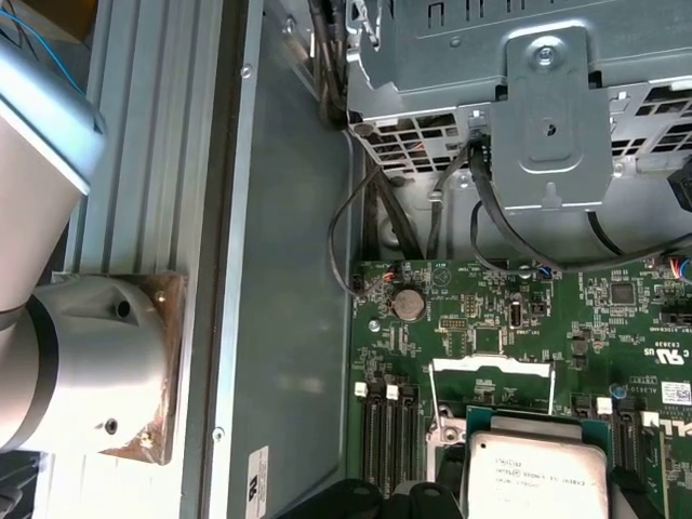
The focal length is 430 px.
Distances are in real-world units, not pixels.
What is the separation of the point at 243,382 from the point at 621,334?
0.207m

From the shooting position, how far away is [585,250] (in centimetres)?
25.5

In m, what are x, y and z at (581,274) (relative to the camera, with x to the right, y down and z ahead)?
(0.137, 0.004, 0.246)

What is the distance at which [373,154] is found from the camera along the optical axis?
25.4cm

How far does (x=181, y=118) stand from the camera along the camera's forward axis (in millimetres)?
346

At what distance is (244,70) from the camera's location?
0.164m

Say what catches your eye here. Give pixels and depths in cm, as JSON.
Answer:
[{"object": "cpu cover", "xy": [492, 363], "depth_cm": 25.4}]

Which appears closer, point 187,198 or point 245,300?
point 245,300

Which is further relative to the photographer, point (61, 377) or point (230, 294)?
point (61, 377)

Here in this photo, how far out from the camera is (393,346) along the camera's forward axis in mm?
270

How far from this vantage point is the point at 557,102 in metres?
0.184

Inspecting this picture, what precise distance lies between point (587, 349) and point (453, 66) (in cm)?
17.0

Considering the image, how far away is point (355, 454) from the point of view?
266 mm

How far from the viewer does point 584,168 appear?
0.588ft

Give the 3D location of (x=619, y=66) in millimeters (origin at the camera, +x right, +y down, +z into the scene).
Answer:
(117, -86, 181)

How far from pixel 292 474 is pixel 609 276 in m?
0.203

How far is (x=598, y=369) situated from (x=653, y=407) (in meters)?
0.032

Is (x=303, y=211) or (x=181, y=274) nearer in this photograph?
(x=303, y=211)
